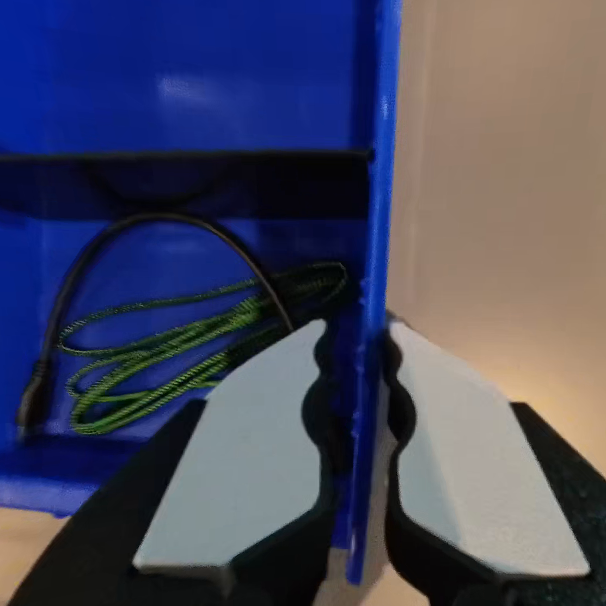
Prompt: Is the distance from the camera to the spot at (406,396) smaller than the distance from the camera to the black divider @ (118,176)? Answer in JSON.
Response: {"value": true}

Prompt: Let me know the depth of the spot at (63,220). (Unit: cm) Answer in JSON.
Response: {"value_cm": 26.7}

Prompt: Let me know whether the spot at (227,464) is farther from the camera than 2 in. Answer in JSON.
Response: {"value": true}

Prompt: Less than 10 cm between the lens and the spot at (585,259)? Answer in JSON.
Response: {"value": false}

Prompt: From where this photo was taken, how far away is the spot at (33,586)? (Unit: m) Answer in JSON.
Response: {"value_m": 0.061}

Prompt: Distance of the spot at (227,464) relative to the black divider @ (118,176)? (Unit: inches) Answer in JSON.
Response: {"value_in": 6.1}

